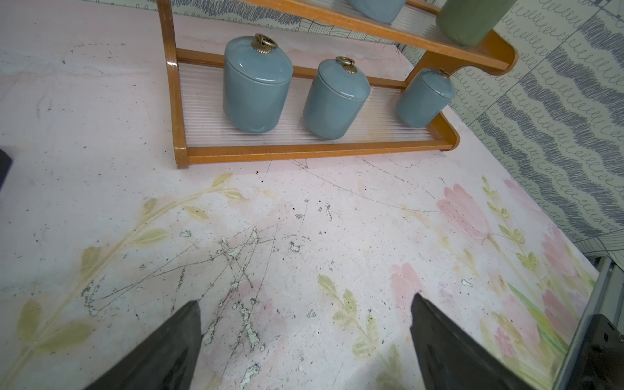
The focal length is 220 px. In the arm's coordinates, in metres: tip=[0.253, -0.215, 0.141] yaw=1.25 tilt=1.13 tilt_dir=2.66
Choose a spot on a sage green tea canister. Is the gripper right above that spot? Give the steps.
Sage green tea canister: at (466, 19)
Spot straight below the gripper: (261, 338)
Error right in the picture ≈ 0.204 m
Error up in the picture ≈ 0.330 m
Picture right, in the arm's axes = (cos(yaw), sin(yaw)) = (cos(1.25), sin(1.25)) = (0.315, 0.949)
Picture up, in the arm's axes = (-sin(yaw), cos(yaw)) = (-0.949, 0.315)
Move = error right · picture right + error up · picture up = 0.204 · (0.315, 0.949) + 0.330 · (-0.949, 0.315) = (-0.249, 0.298) m
Goal = tip + move = (0.253, -0.215) + (-0.249, 0.298) = (0.004, 0.083) m
Length of the move = √((-0.249)² + 0.298²) = 0.388 m
Lined up (within 0.02 m)? 0.388 ≥ 0.02, so no
